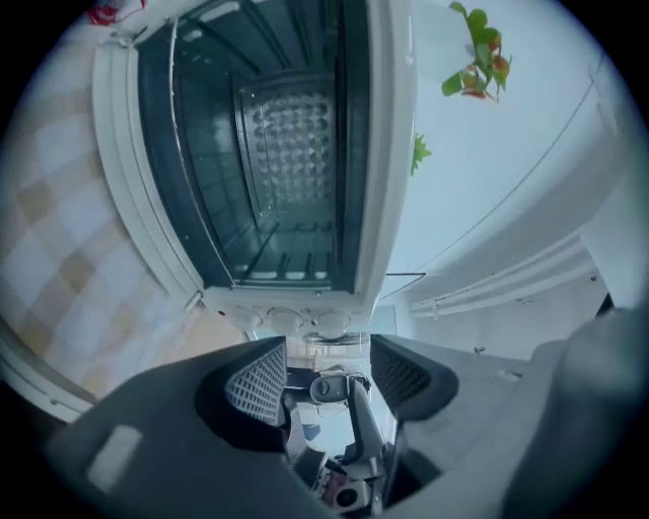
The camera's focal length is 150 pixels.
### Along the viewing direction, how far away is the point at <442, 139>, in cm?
43.9 cm

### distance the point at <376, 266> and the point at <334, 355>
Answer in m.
3.185 m

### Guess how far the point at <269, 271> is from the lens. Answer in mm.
208 mm

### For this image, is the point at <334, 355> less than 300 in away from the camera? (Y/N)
Y

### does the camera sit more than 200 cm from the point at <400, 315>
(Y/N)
Y

